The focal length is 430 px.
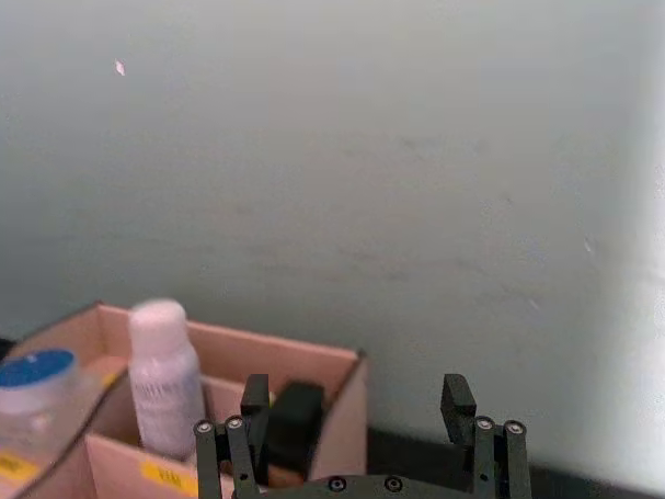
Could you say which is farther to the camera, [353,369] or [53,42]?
[53,42]

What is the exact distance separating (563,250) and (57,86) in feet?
1.77

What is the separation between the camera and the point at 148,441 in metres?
0.29

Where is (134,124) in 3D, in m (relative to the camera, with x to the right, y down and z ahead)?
(-0.210, -0.132, 0.455)

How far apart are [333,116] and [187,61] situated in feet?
0.51

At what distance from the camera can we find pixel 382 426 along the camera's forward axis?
17.94 inches

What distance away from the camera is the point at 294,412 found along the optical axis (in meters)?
0.25

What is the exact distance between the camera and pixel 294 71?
380 millimetres

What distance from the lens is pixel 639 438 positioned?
0.37 m

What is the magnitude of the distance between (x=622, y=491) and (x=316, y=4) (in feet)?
1.59

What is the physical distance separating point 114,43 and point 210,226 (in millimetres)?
207

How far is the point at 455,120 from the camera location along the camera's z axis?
1.136ft

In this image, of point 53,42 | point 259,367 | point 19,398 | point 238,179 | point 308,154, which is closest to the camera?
point 19,398

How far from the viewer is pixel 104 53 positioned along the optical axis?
442 millimetres

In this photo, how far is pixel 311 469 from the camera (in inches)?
9.42

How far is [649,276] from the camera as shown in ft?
1.08

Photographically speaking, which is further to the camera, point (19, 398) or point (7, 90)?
point (7, 90)

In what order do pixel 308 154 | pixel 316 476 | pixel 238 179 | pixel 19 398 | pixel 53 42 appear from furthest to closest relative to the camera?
pixel 53 42
pixel 238 179
pixel 308 154
pixel 19 398
pixel 316 476

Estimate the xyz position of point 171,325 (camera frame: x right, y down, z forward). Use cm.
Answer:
(-10.2, 4.8, 27.3)

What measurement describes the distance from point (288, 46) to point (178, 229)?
0.23 metres

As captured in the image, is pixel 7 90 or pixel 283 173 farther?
pixel 7 90

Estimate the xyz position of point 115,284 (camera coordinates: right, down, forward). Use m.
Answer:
(-0.270, 0.044, 0.535)

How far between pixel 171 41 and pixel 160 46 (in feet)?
0.05
